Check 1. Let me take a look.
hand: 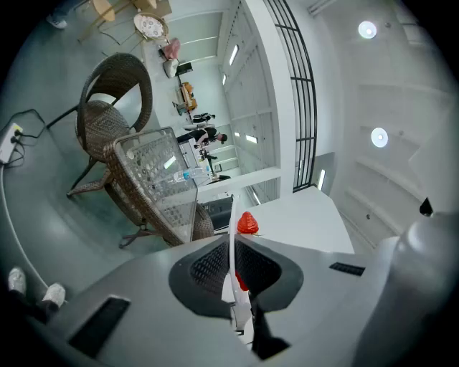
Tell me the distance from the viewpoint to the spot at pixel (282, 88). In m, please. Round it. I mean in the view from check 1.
1.6
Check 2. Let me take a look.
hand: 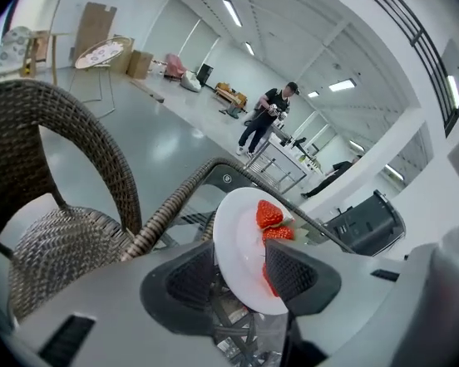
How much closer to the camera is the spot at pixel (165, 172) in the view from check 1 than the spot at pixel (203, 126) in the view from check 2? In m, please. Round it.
1.7
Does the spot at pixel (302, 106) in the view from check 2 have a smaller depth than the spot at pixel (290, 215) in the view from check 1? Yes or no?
no
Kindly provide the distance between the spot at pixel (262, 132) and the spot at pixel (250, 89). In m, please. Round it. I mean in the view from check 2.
4.1
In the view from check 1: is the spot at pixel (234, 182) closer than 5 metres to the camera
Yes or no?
yes
